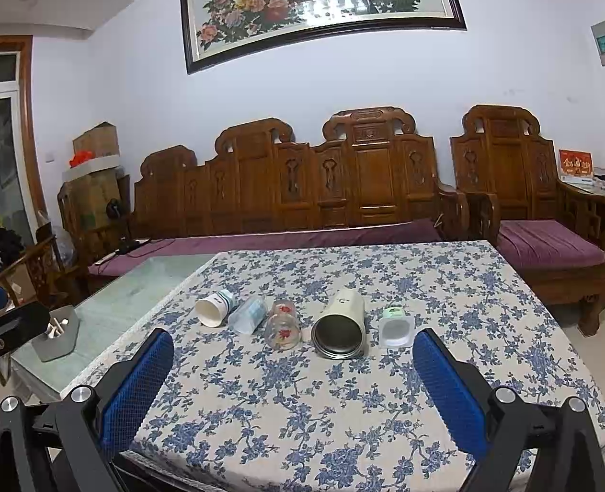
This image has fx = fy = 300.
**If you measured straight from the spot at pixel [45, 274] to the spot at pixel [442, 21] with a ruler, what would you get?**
2501mm

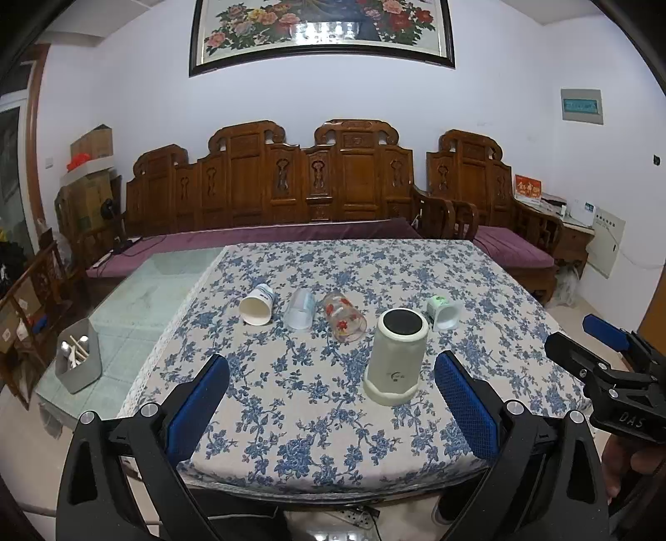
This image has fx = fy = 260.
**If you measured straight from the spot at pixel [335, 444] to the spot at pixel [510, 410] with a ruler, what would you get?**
301mm

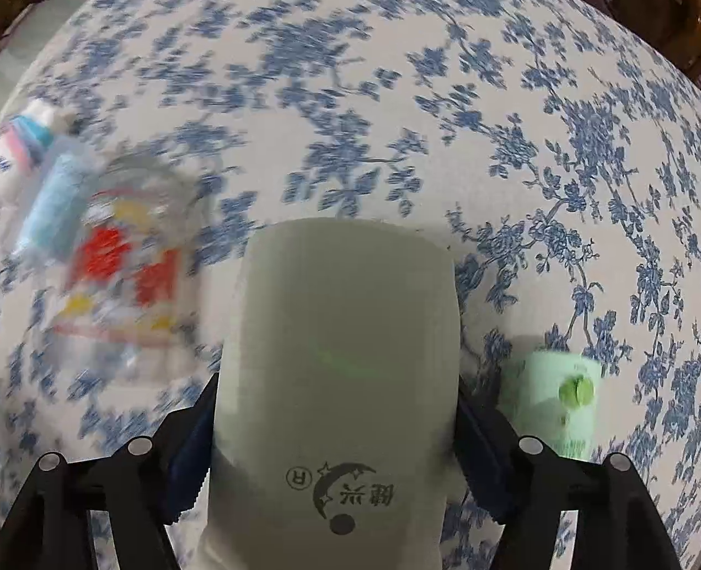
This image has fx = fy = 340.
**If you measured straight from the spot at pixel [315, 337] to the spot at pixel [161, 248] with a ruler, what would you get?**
102mm

